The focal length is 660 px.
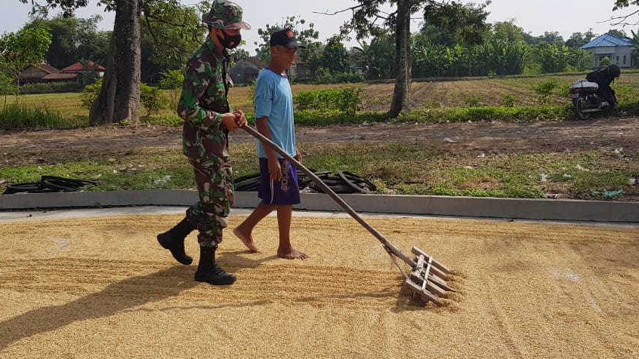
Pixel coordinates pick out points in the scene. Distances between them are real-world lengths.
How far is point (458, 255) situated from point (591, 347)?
1.93 metres

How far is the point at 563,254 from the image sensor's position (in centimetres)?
541

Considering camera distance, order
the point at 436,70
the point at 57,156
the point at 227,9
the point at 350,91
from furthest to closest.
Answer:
the point at 436,70 > the point at 350,91 > the point at 57,156 > the point at 227,9

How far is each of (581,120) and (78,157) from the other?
11238 mm

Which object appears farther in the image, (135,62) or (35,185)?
(135,62)

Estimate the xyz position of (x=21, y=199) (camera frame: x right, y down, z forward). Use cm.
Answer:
(-361, 24, 801)

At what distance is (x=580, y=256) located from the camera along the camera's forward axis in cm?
535

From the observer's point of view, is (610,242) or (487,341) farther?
(610,242)

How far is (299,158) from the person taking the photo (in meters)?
5.44

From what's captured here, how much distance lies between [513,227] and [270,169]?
2.70m

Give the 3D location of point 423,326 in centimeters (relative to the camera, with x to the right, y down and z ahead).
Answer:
(63, 89, 398)

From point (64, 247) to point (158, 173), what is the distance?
352 cm

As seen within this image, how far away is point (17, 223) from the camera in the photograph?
23.3 feet

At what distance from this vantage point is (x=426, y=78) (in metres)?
56.7

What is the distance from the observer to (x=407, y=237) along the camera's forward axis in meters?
6.12

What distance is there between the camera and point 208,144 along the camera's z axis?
4.55 metres

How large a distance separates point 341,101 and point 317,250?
43.3ft

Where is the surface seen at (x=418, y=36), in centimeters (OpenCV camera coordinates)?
(997, -1436, 6586)

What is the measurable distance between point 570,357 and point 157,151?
978cm

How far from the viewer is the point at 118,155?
1191 centimetres

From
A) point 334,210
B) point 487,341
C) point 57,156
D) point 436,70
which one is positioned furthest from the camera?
point 436,70

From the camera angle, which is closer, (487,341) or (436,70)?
(487,341)

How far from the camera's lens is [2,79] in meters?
20.3
